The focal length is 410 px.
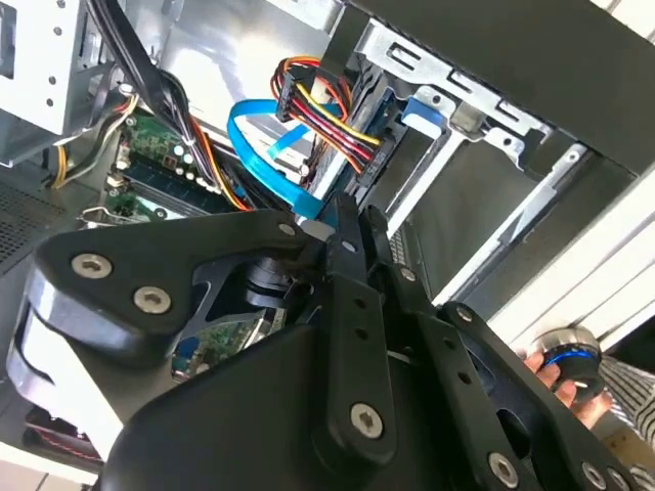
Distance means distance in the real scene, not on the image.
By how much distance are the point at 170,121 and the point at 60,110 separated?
94mm

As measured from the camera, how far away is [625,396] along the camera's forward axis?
67.5cm

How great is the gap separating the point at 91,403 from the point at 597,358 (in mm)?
488

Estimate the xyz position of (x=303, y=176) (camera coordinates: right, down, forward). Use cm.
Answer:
(-1.5, -4.5, 27.7)

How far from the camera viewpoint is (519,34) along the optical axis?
0.133 metres

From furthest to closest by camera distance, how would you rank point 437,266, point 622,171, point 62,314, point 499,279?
point 437,266 > point 499,279 > point 622,171 > point 62,314

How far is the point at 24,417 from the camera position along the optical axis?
0.332m

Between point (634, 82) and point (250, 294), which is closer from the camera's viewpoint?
point (250, 294)

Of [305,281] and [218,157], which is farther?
[218,157]

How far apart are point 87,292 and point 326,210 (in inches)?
4.01

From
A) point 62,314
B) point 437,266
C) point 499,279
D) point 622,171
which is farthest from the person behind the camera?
point 437,266

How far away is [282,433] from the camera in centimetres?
6.5

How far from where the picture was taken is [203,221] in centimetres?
10.1

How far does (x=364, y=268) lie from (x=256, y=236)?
0.033 m

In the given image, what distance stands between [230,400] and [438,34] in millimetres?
129

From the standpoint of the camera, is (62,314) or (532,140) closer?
(62,314)

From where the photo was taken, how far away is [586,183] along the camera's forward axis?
16.0cm

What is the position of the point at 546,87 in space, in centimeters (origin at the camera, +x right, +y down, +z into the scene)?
(7.7, -5.5, 14.1)

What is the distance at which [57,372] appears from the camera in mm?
72

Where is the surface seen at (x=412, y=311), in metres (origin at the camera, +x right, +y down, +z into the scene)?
(0.024, 0.019, 0.110)

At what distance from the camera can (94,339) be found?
0.068 metres

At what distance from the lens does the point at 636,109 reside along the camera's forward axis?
0.143 m

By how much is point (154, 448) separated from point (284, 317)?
0.203 ft
